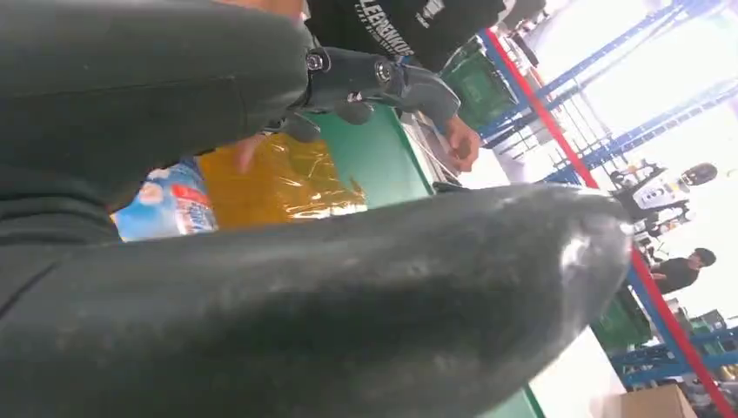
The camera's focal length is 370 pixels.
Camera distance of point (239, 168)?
310 millimetres

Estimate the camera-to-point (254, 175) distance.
320 millimetres

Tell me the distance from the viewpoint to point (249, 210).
299 millimetres

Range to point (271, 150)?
354 millimetres

